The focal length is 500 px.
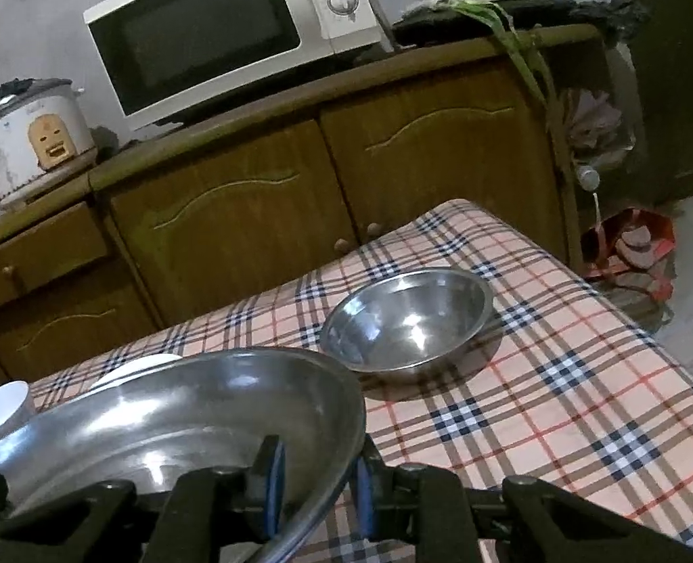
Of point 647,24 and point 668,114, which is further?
point 668,114

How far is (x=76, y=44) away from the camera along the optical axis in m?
1.077

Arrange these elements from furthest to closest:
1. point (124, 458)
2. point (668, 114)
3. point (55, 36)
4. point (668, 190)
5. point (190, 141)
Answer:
point (668, 190) > point (668, 114) > point (55, 36) > point (190, 141) > point (124, 458)

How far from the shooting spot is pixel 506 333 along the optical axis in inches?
18.78

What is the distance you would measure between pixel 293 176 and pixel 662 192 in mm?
1398

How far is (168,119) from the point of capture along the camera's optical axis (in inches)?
33.24

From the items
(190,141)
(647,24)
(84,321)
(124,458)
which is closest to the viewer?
(124,458)

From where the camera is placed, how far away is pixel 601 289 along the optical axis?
107.4 cm

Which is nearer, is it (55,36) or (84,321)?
(84,321)

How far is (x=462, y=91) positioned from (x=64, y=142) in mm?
783

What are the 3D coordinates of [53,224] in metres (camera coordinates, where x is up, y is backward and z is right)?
(0.106, -0.757, -0.497)

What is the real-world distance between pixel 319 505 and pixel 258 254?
75.6cm

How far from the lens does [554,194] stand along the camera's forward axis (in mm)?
865

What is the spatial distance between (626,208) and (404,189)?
62.9 centimetres

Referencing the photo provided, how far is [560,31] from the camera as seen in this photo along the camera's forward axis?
2.457 feet

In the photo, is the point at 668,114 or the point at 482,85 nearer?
the point at 482,85

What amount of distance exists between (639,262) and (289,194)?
0.830 metres

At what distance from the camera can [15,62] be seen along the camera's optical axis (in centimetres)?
106.1

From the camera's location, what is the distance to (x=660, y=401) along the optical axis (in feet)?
1.076

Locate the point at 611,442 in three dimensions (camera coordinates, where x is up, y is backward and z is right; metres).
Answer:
(-0.113, -0.320, 0.197)

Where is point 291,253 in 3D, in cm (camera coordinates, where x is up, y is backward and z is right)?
(4.8, -84.9, -9.2)

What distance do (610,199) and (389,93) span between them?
738mm

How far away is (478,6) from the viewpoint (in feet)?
2.345
